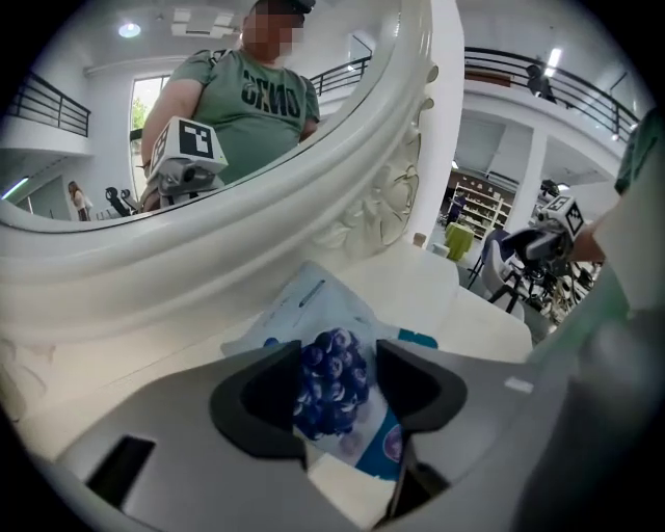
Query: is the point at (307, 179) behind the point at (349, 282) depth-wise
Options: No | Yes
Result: No
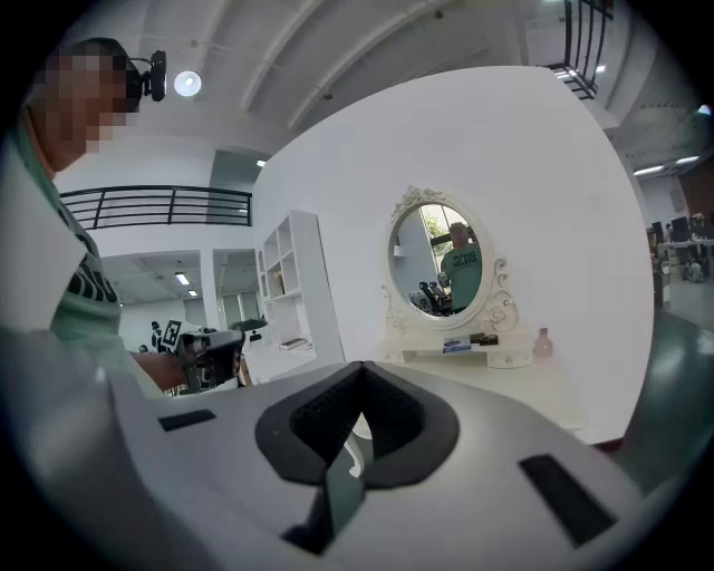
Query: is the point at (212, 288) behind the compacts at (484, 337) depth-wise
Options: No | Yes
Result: Yes
